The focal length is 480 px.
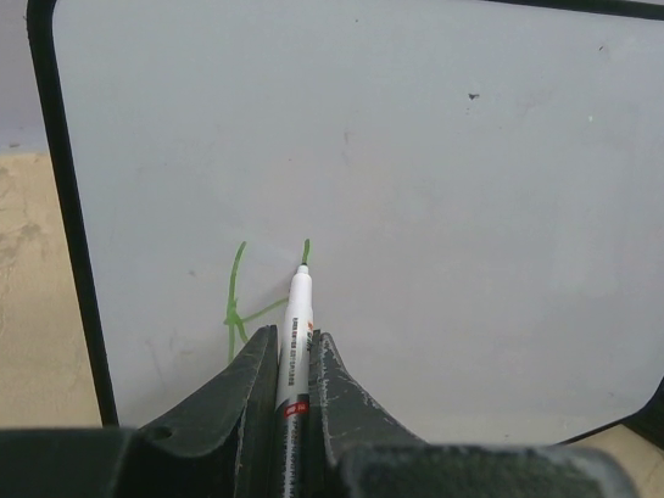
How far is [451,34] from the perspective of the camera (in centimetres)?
17.9

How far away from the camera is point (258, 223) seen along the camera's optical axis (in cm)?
17.6

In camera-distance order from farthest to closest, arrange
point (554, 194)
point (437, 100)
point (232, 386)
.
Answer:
point (554, 194), point (437, 100), point (232, 386)

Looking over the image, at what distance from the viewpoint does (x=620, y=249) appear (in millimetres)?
278

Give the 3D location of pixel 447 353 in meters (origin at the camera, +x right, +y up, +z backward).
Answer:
(0.061, -0.056, -0.251)

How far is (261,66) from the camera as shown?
15.4 centimetres

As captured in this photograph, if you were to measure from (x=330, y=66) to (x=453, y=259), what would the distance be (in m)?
0.110

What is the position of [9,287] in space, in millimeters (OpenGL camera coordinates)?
(-237, -29, -339)

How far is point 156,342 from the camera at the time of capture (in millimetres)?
173

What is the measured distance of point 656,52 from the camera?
0.227 meters

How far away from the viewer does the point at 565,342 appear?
0.961 feet

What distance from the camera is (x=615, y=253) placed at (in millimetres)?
278

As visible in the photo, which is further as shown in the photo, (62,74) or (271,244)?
(271,244)

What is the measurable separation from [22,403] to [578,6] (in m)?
0.364

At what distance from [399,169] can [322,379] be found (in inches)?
4.59

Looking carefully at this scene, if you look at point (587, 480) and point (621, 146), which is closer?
point (587, 480)

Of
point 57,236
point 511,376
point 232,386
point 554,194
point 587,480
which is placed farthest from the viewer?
point 57,236

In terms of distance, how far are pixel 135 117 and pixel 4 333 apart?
254mm

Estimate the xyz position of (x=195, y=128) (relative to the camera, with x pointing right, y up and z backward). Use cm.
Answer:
(-4.4, 3.9, -15.4)

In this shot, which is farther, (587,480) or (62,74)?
(62,74)

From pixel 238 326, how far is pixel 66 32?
0.374ft

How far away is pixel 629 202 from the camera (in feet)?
0.871

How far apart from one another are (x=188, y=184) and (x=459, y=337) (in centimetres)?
16.3
